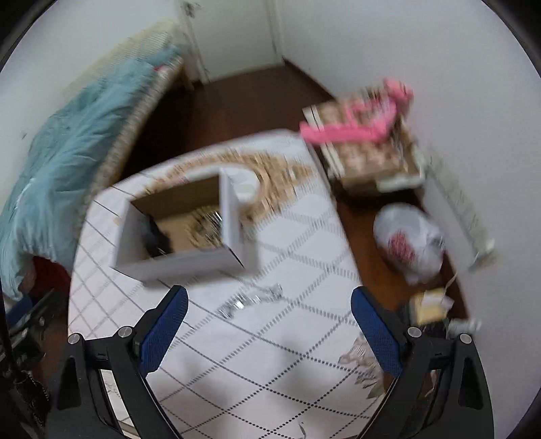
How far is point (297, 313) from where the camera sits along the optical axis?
0.237 metres

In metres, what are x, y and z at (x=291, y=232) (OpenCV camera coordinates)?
(0.031, 0.003, 0.292)

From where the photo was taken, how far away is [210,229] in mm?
309

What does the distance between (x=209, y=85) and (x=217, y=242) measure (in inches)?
84.19

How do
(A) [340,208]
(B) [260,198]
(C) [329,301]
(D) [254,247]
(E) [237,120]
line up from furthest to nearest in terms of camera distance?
1. (E) [237,120]
2. (A) [340,208]
3. (B) [260,198]
4. (D) [254,247]
5. (C) [329,301]

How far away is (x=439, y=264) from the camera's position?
0.533 meters

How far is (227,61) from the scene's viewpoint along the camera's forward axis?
64.90 inches

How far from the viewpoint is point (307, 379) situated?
195mm

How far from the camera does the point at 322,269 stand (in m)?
0.258

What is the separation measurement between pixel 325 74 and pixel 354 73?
42.7 cm

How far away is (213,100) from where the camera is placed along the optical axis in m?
1.480

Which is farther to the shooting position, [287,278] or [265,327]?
[287,278]

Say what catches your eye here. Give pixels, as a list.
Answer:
- chain (252, 299)

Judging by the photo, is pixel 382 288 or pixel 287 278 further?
pixel 382 288

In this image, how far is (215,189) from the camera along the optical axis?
0.989ft

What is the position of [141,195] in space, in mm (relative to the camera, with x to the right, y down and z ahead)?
(-201, -54, 282)

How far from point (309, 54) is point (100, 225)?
1.704 m

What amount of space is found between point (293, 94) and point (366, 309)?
1.654 meters
